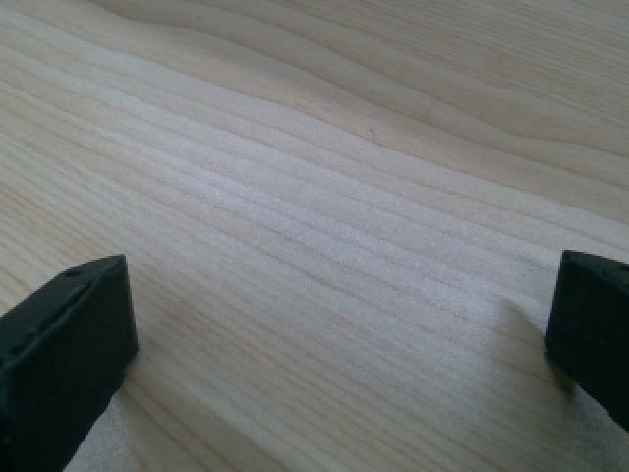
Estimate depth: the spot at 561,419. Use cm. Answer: 9.2 cm
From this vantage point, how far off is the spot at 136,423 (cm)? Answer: 9.0 cm
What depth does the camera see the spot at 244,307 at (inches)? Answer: 4.0 in
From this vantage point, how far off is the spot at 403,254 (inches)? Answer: 4.3 in
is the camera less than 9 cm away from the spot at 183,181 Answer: no
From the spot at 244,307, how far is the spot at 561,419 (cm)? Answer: 7.4 cm
